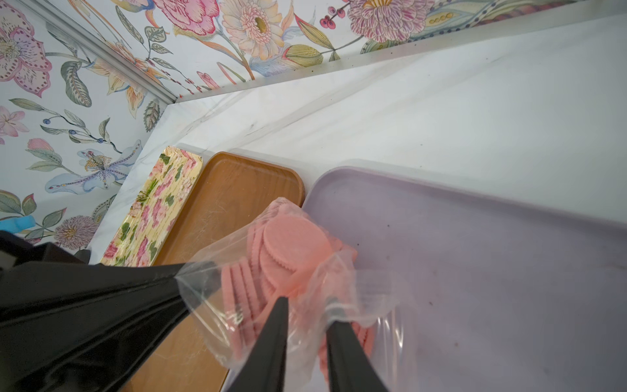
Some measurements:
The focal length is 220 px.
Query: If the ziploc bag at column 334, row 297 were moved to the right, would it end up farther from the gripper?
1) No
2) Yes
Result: 2)
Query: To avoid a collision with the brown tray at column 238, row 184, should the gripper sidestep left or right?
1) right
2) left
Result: 1)
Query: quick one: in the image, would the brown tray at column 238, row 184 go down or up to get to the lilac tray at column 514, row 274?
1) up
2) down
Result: 2)
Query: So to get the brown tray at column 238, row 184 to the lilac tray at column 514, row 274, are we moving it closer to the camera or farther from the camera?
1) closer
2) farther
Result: 1)
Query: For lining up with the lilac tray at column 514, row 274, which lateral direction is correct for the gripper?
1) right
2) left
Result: 1)
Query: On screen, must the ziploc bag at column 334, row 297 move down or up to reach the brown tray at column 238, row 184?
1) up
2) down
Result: 1)
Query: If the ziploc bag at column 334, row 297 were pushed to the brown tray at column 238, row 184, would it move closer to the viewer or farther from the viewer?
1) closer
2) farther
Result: 2)
